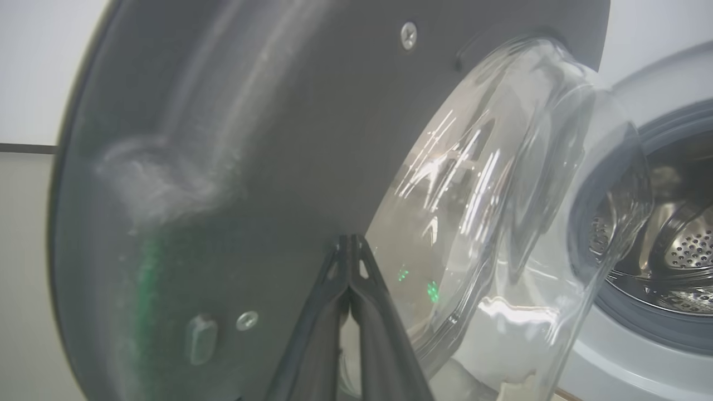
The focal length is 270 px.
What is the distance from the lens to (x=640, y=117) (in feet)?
0.96

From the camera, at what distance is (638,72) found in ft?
0.91

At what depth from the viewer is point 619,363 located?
15.26 inches

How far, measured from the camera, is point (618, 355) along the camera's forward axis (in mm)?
388

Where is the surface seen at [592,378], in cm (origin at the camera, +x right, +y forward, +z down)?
(37.5, 41.1, 28.9)

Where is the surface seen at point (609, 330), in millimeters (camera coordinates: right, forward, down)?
(380, 391, 202)

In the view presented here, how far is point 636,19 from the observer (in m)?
0.27

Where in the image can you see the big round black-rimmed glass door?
(222,139)

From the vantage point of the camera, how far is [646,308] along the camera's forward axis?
359mm

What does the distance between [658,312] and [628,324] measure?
0.04m

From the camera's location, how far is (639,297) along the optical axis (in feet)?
1.19

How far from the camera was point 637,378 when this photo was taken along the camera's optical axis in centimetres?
37.4
